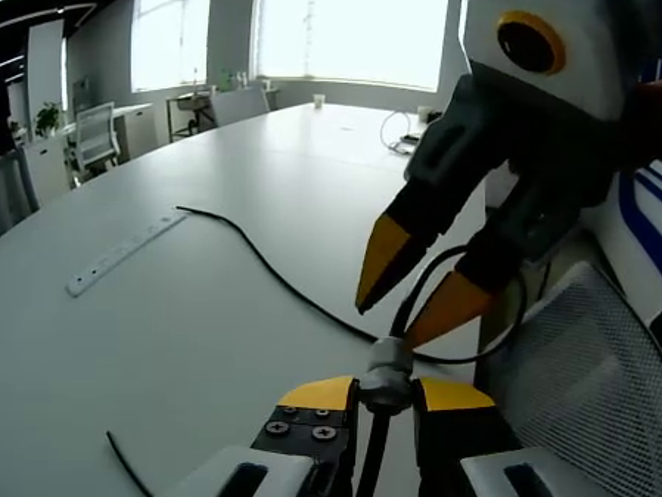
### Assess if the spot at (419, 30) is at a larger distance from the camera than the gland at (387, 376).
Yep

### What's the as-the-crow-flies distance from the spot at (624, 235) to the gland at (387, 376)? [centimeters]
234.9cm

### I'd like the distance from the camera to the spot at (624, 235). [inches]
55.9in

